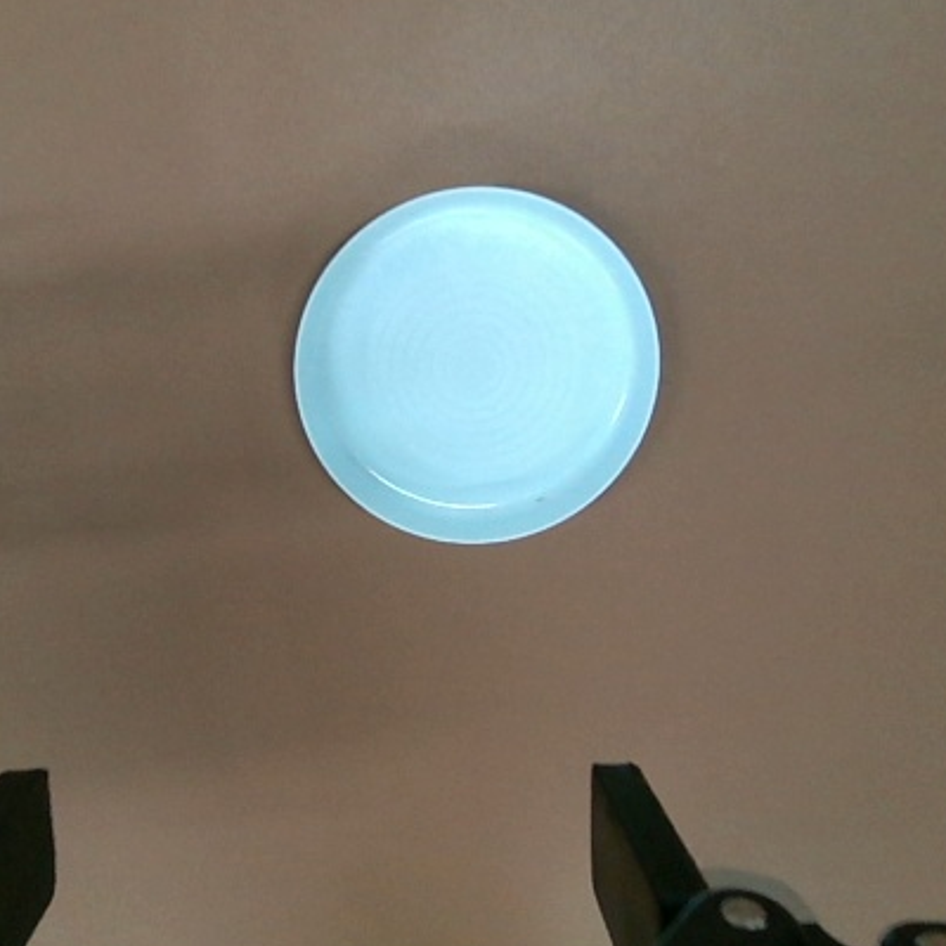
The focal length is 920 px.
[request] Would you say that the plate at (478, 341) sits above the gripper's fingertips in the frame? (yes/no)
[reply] Yes.
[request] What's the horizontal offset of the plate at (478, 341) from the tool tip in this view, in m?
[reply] Looks like 0.064 m right.
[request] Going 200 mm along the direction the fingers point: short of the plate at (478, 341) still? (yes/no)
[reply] yes
